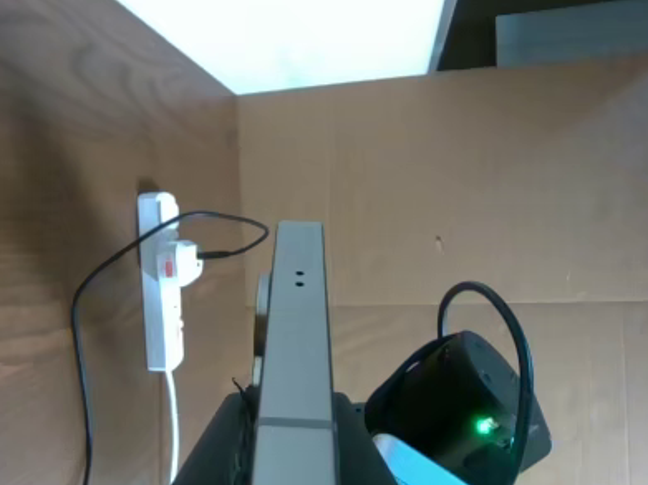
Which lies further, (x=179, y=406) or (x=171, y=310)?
(x=179, y=406)

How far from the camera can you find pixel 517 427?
0.26m

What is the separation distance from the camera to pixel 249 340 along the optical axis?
1027 millimetres

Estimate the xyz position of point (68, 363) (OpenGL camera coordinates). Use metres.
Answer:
(-0.222, -0.105, -0.451)

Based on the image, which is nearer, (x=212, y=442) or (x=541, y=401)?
(x=212, y=442)

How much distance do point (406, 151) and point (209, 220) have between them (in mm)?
377

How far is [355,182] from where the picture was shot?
99.0cm

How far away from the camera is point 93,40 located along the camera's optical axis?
1.681ft

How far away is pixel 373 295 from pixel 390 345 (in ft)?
0.30

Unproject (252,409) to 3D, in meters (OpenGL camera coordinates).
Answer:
(-0.012, -0.027, -0.087)

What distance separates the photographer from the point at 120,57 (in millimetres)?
567

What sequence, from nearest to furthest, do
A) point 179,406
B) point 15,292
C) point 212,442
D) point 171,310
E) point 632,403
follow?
point 212,442
point 15,292
point 171,310
point 179,406
point 632,403

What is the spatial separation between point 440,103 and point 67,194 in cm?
69.2

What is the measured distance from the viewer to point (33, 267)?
40.9 centimetres

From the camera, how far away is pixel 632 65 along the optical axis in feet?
2.99

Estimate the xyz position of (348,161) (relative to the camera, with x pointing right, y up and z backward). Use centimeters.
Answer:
(4.3, 14.8, -99.2)

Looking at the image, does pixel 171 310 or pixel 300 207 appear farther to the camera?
pixel 300 207

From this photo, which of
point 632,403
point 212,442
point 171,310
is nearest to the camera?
point 212,442

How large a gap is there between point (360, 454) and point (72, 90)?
1.620ft

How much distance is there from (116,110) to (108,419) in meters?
0.32

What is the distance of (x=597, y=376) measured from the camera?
36.63 inches

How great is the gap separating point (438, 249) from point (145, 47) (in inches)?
23.21

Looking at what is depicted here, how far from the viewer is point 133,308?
1.877 feet
